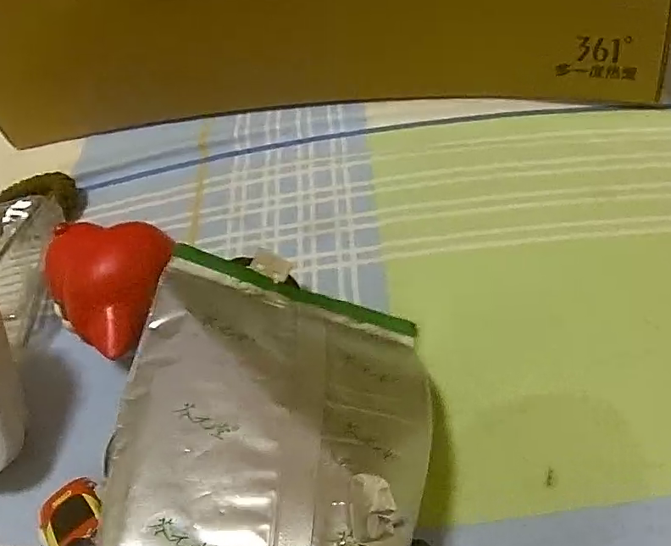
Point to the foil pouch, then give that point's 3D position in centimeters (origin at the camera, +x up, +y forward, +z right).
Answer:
(268, 458), at (-3.8, 12.5, -1.3)

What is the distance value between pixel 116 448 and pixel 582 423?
131mm

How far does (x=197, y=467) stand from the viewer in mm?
121

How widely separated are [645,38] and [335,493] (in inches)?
8.83

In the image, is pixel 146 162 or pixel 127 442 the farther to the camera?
pixel 146 162

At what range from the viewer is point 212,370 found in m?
0.150

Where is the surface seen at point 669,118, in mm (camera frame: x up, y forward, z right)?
(75, 253, 151)

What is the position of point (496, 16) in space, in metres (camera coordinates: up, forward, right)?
(0.105, 0.236, 0.066)

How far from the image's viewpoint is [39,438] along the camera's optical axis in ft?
0.662

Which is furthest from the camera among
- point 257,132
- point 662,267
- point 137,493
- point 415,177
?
point 257,132

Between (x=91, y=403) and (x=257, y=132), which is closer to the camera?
(x=91, y=403)

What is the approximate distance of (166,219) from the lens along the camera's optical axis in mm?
261

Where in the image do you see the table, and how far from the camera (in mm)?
(590,339), 192 mm

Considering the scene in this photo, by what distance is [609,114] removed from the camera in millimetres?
258

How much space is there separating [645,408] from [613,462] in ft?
0.070

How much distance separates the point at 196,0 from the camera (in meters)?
0.242

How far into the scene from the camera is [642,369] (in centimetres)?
18.3

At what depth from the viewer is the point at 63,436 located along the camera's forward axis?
0.659 ft

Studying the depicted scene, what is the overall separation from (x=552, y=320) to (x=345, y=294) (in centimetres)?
7.1
